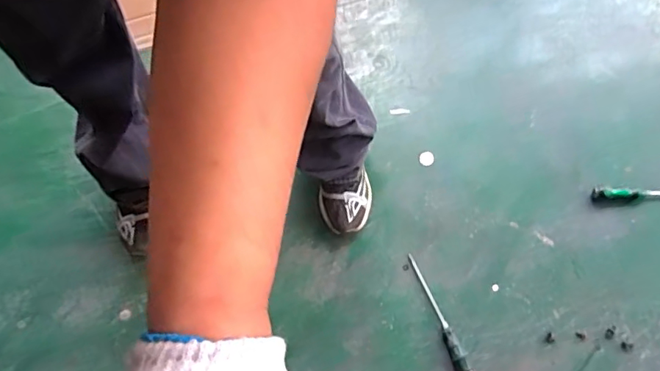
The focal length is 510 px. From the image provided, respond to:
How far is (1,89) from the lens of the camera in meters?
1.281

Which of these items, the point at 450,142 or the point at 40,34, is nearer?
the point at 40,34

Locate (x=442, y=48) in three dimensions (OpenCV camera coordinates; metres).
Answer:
(0.279, -0.334, 1.225)

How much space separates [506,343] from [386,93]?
2.048 ft

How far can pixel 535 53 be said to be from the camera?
120.9 centimetres

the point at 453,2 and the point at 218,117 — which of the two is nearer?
the point at 218,117

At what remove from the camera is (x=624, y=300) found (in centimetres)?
99.6

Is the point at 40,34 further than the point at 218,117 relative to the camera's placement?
Yes

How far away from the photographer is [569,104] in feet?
3.799

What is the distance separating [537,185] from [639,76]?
15.65 inches

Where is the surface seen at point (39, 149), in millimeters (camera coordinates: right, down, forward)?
(-609, -74, 1210)

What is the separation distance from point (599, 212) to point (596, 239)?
6.4 centimetres

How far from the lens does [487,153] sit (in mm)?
1144

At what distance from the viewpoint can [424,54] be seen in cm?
122.4

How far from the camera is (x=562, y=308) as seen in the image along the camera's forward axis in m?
1.006

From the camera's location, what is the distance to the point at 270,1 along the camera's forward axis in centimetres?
28.7

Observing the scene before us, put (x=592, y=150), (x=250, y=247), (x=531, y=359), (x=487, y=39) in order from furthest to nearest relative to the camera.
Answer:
(x=487, y=39), (x=592, y=150), (x=531, y=359), (x=250, y=247)

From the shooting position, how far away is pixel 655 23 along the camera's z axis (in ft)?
3.953

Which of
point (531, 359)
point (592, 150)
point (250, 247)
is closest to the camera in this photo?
point (250, 247)

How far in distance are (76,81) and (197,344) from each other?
0.808m

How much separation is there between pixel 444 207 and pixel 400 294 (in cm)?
21.8

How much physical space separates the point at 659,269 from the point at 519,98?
506 mm

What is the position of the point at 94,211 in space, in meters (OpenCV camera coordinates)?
(-0.488, 0.058, 1.175)
